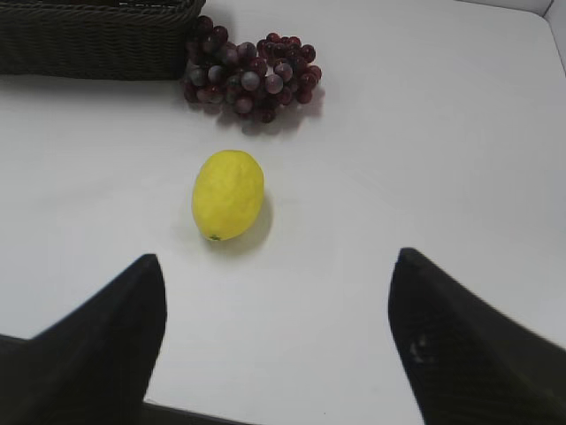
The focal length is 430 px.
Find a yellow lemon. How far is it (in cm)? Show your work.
Location: (227, 192)
Opposite edges: (228, 150), (228, 239)
Apparent size = 239 - 150 = 89 px
True size ~ 7.2 cm
Depth = focal length * true size / apparent size = 430 * 7.2 / 89 = 34.8 cm
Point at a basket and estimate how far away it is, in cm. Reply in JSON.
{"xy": [97, 41], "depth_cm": 42.0}
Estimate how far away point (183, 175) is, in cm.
41.3
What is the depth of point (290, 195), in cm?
40.7
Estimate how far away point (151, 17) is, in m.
0.394
